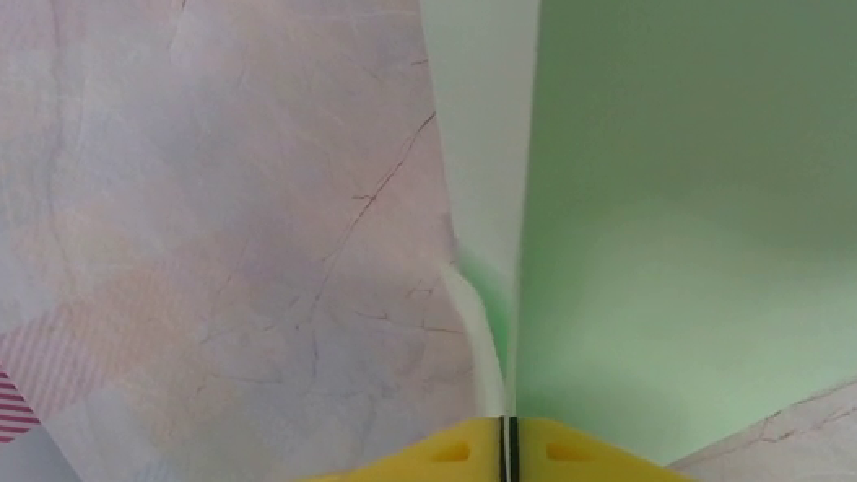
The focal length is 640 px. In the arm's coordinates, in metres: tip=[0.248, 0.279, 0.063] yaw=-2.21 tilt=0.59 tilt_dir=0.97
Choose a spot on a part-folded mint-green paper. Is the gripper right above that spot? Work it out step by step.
Part-folded mint-green paper: at (737, 114)
Where the gripper would land: (651, 280)
Offset right in the image ≈ 0.012 m
Offset up in the image ≈ 0.039 m
Image right, in the arm's axes = (cos(yaw), sin(yaw)) = (cos(-2.21), sin(-2.21)) = (-0.597, -0.803)
Image up, in the arm's axes = (-sin(yaw), cos(yaw)) = (0.803, -0.597)
Move = offset right × image right + offset up × image up = 0.012 × (-0.597, -0.803) + 0.039 × (0.803, -0.597) = (0.024, -0.033) m
Goal = tip + move = (0.248, 0.279) + (0.024, -0.033) = (0.272, 0.246) m
Length of the move = √(0.024² + (-0.033)²) = 0.041 m
Lined up (within 0.02 m)? 0.041 ≥ 0.02, so no
